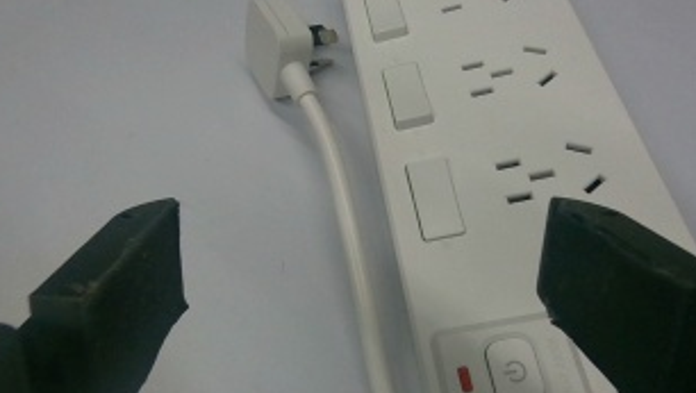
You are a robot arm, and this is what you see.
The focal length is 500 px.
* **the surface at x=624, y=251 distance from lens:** 3.0 in
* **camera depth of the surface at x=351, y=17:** 8.4 in
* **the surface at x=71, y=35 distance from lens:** 10.9 in
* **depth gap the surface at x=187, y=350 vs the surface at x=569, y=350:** 1.7 in
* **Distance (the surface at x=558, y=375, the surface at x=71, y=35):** 11.6 in
